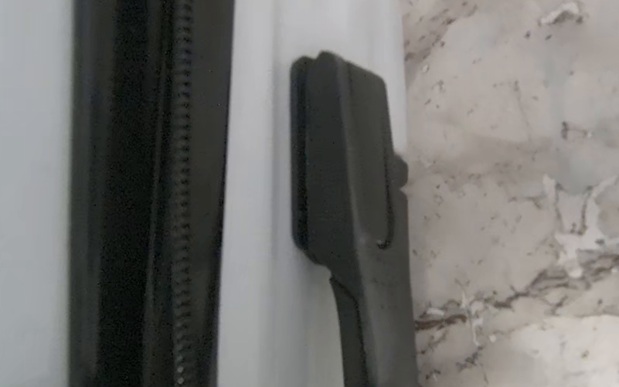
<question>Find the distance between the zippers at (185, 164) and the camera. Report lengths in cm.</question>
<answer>8.9cm</answer>
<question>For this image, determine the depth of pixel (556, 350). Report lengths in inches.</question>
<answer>6.5in</answer>
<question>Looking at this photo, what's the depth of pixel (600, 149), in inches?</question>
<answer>6.4in</answer>
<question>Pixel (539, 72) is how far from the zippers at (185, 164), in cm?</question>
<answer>13.3cm</answer>
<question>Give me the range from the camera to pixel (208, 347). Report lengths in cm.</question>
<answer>9.3cm</answer>
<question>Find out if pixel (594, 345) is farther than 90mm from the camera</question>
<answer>Yes</answer>
